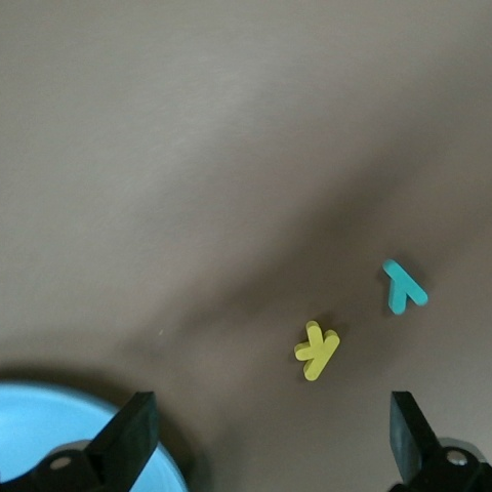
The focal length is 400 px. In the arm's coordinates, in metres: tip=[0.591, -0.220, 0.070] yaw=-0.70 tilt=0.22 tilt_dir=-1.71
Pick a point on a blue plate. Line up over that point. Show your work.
Blue plate: pixel (19, 420)
Where the gripper would land: (267, 319)
Error right in the image ~ -0.145 m
Error up in the image ~ -0.049 m
Image right, in the arm's axes = (cos(yaw), sin(yaw)) = (cos(-0.70), sin(-0.70)) = (0.765, -0.644)
Image up, in the arm's axes = (-sin(yaw), cos(yaw)) = (0.644, 0.765)
Move = error right * image right + error up * image up = -0.145 * (0.765, -0.644) + (-0.049) * (0.644, 0.765) = (-0.142, 0.056) m
New position = tip + move = (0.591, -0.220) + (-0.142, 0.056) = (0.449, -0.164) m
Distance to move = sqrt((-0.142)**2 + 0.056**2) = 0.153 m
Lined up to begin with (within 0.02 m)? 0.153 >= 0.02, so no
